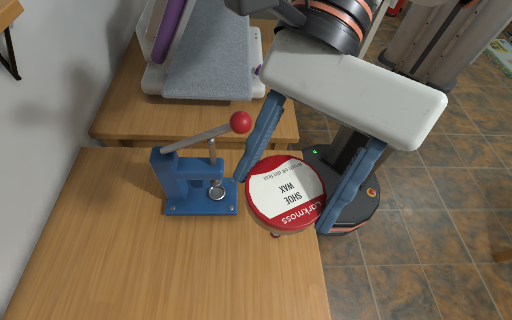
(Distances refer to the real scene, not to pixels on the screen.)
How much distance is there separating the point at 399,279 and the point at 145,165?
1351mm

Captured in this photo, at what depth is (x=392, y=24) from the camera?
2854 millimetres

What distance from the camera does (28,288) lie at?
0.471 metres

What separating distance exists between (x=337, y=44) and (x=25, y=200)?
63.7cm

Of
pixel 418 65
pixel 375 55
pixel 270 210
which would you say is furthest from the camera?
pixel 375 55

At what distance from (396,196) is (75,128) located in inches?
65.64

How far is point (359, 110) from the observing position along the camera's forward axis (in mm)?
169

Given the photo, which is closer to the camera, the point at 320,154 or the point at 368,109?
the point at 368,109

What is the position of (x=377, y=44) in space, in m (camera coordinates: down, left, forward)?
(-1.225, -1.288, 2.570)

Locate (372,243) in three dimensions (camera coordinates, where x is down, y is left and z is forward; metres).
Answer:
(0.467, -0.651, 1.354)

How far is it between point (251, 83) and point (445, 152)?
5.803 feet

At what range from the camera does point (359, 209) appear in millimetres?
1198

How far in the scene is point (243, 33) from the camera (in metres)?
0.868

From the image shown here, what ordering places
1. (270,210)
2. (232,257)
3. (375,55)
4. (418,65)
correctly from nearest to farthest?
(270,210) → (232,257) → (418,65) → (375,55)

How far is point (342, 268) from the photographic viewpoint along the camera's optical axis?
49.85 inches

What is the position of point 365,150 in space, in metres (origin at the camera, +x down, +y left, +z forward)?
(-0.007, -0.082, 0.180)

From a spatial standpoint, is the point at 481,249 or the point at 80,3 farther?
the point at 481,249

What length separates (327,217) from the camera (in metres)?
0.193

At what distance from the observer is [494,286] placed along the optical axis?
4.192 ft

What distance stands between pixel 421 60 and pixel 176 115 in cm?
77.8

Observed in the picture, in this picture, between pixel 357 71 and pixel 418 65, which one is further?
pixel 418 65

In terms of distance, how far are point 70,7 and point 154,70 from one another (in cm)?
24.4

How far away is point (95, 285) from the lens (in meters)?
0.483
